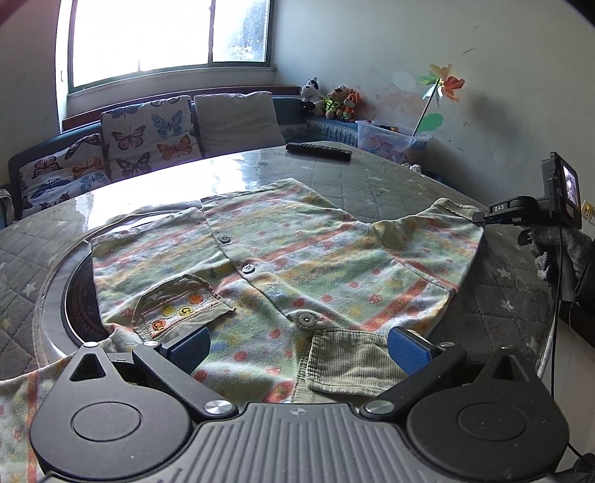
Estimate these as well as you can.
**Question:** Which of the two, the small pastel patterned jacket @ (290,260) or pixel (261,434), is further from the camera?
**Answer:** small pastel patterned jacket @ (290,260)

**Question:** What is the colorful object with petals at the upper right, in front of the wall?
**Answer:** A toy pinwheel

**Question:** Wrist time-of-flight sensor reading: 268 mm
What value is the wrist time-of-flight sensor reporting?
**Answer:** The wrist time-of-flight sensor reports 268 mm.

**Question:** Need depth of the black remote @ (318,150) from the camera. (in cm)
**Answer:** 63.9

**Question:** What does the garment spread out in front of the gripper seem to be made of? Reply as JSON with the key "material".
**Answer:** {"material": "fabric"}

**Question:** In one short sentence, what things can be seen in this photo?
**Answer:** There is a patterned child's shirt on a table, a black remote, a sofa with cushions, soft toys, a plastic bin, a pinwheel, a window and robot grippers.

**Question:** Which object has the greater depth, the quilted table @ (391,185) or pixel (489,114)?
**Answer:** pixel (489,114)

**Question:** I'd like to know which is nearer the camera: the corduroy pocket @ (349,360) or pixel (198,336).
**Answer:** pixel (198,336)

